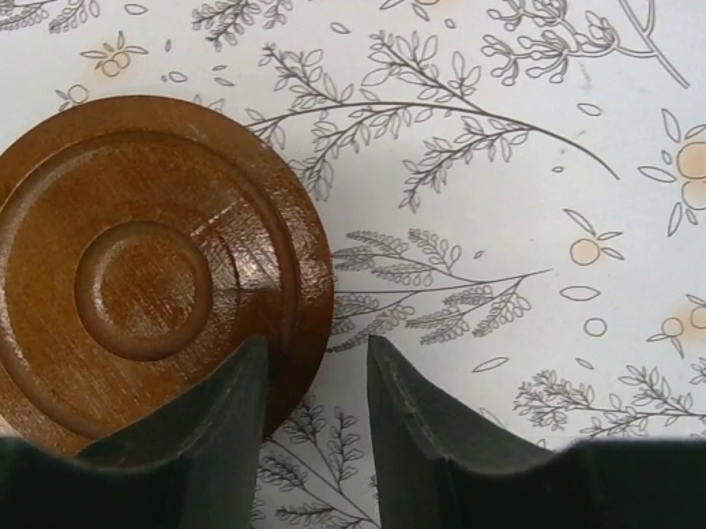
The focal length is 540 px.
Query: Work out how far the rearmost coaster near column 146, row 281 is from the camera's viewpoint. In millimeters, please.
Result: 148mm.
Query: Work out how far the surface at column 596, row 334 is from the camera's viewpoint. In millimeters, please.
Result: 163mm.
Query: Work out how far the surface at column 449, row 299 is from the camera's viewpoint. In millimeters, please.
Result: 161mm.
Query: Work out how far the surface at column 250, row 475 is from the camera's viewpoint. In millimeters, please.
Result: 115mm.
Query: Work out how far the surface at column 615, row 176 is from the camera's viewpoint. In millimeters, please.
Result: 162mm.
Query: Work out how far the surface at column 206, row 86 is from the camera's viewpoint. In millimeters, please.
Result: 158mm.
